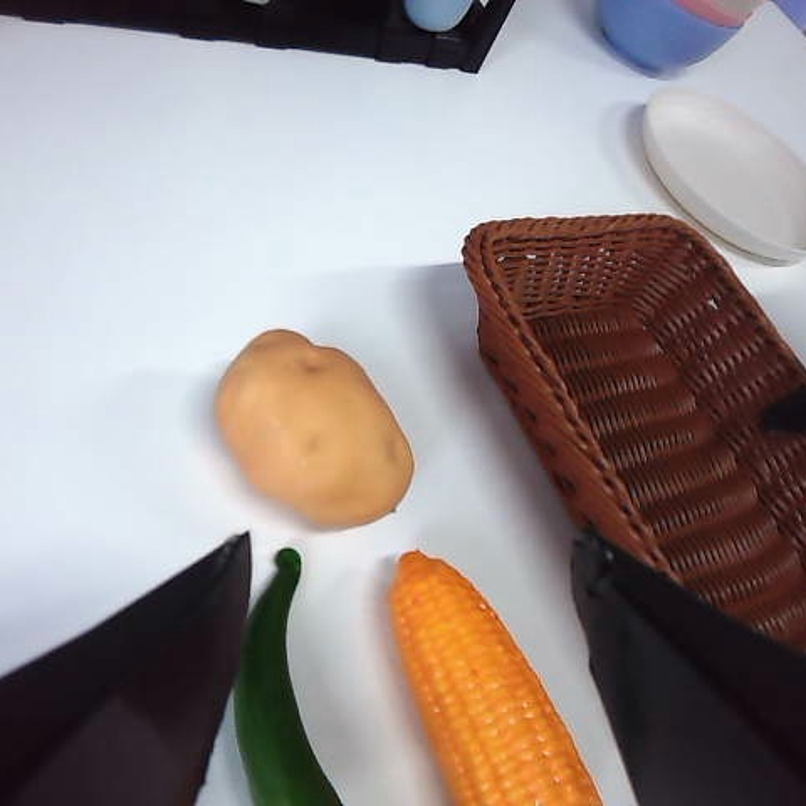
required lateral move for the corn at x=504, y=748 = right
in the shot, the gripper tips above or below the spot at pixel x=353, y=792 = above
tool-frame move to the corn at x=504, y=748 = right by 3.1 cm, down by 12.8 cm, forward by 8.6 cm
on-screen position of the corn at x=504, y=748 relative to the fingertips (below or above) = below
